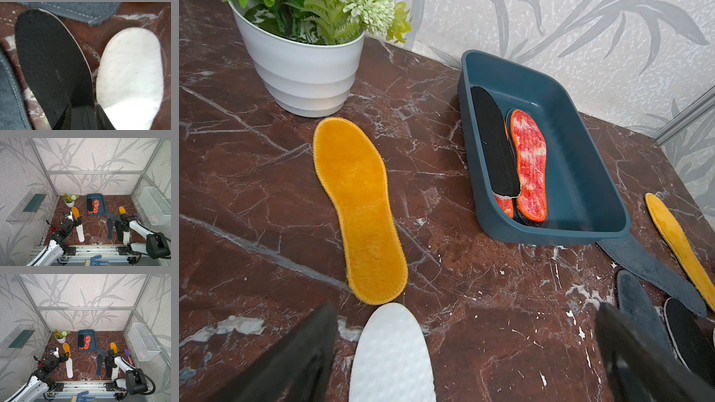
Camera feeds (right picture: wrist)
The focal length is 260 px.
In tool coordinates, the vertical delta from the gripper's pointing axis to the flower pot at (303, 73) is 5.3 centimetres up.
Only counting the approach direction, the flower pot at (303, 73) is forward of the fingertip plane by 23.1 centimetres.
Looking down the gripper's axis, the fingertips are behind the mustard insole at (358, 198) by 19.6 centimetres.
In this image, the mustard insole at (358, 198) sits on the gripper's left.
